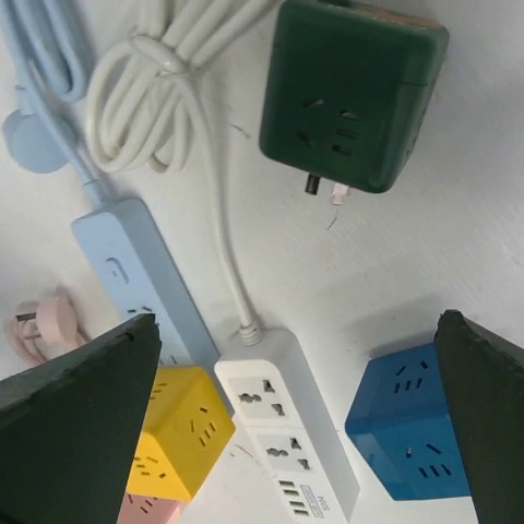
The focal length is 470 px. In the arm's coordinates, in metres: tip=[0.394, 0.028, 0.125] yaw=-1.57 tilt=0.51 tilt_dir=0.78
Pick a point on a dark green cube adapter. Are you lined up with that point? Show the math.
Dark green cube adapter: at (350, 92)
Where the gripper would land: (375, 199)
Offset right in the picture ~ 0.000 m
Offset up in the picture ~ 0.062 m
Picture right, in the arm's axes = (cos(yaw), sin(yaw)) = (cos(-1.57), sin(-1.57)) = (0.001, -1.000)
Picture up, in the arm's axes = (-sin(yaw), cos(yaw)) = (1.000, 0.001)
Move = offset right * picture right + offset up * picture up = 0.000 * (0.001, -1.000) + 0.062 * (1.000, 0.001) = (0.062, 0.000) m
Target = tip + move = (0.394, 0.028) + (0.062, 0.000) = (0.456, 0.028) m
Distance to move = sqrt(0.062**2 + 0.000**2) = 0.062 m
Lined up (within 0.02 m)? 0.062 >= 0.02, so no
